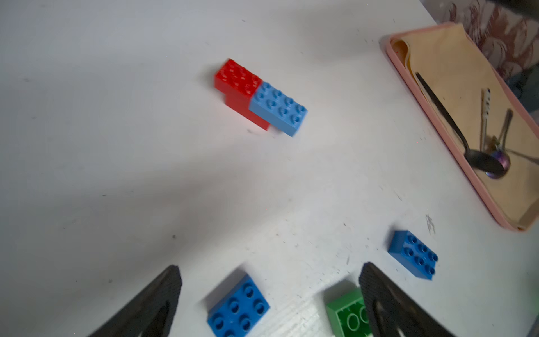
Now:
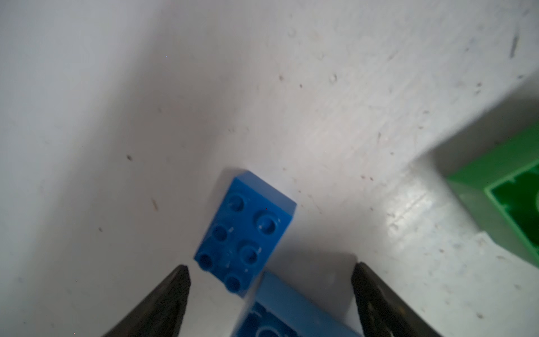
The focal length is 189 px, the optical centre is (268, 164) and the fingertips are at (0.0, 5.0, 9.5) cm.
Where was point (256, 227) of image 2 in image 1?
[255, 308]
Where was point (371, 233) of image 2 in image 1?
[293, 327]
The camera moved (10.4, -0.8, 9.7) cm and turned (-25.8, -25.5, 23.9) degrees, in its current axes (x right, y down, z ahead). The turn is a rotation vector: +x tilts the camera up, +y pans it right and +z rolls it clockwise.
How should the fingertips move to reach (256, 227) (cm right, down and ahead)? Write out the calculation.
Same point in image 1: (255, 308)
Lens distortion: small
Corrected for the turn = (255, 308) rotated by (25.8, 25.5, -23.9) degrees = (376, 190)
Disparity in x = 376 − 256 = 120 px
Pixels from centre = 376 − 268 = 108 px
Depth = (focal length × move right − pixels from centre × move ahead) ÷ disparity = (189 × 10.4 − 108 × 9.7) ÷ 120 = (1965.6 − 1047.6) ÷ 120 = 918 ÷ 120 = 7.7 cm
Right of the camera ≈ -0.5 cm
Down from the camera ≈ 2.4 cm
From the fingertips = (right, down, depth) − fingertips = (-0.5, 2.4, 7.7) − (0.0, 5.0, 9.5) = (-0.5, -2.6, -1.8) cm
Between the fingers? no
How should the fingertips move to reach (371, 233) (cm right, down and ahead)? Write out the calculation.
Same point in image 1: (293, 327)
Lens distortion: small
Corrected for the turn = (293, 327) rotated by (25.8, 25.5, -23.9) degrees = (422, 196)
Disparity in x = 422 − 371 = 51 px
Pixels from centre = 422 − 268 = 154 px
Depth = (focal length × move right − pixels from centre × move ahead) ÷ disparity = (189 × 10.4 − 154 × 9.7) ÷ 51 = (1965.6 − 1493.8) ÷ 51 = 471.8 ÷ 51 = 9.3 cm
Right of the camera ≈ 5.0 cm
Down from the camera ≈ 3.2 cm
From the fingertips = (right, down, depth) − fingertips = (5.0, 3.2, 9.3) − (0.0, 5.0, 9.5) = (5.0, -1.8, -0.2) cm
Between the fingers? no
